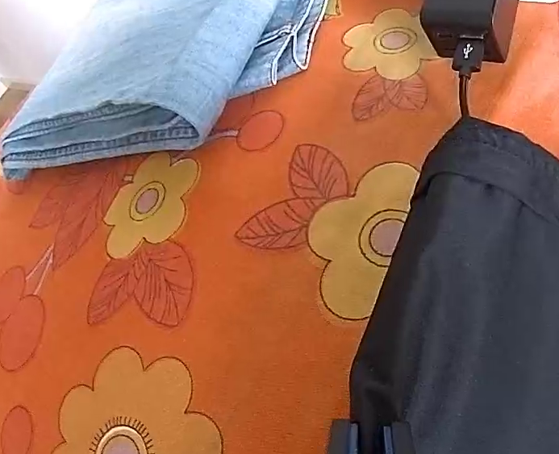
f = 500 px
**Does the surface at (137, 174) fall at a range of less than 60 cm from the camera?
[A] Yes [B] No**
[A] Yes

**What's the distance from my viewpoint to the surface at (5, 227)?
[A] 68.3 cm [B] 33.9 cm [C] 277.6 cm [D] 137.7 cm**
[B] 33.9 cm

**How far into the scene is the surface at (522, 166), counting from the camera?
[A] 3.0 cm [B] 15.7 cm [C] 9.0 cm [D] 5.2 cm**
[B] 15.7 cm

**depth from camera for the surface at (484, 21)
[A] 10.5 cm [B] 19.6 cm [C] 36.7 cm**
[B] 19.6 cm

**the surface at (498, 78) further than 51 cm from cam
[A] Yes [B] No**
[B] No

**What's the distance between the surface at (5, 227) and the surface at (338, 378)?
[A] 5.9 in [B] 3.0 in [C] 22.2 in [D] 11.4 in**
[D] 11.4 in

